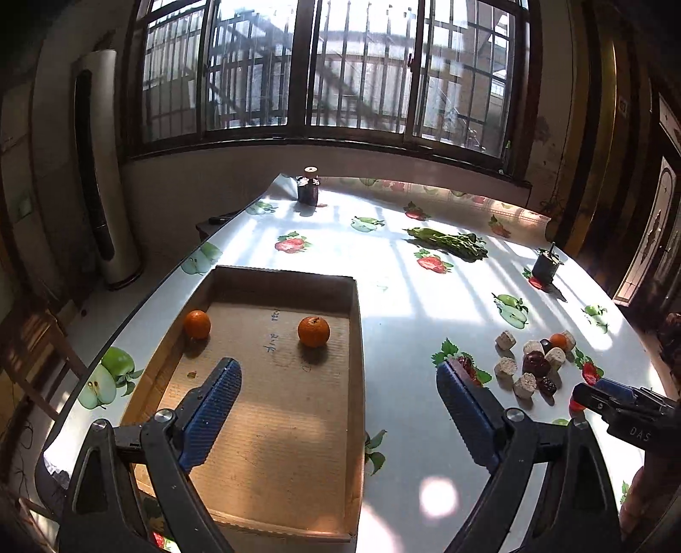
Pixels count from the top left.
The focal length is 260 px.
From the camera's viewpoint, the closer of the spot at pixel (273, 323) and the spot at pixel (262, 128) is the spot at pixel (273, 323).
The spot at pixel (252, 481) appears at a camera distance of 160 mm.
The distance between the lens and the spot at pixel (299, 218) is 585 mm.
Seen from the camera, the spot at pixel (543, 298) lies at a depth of 402 mm.
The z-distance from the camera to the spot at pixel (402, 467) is 182 mm.
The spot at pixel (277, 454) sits 184 mm from the camera.
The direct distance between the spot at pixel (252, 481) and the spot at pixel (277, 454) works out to 34 mm.
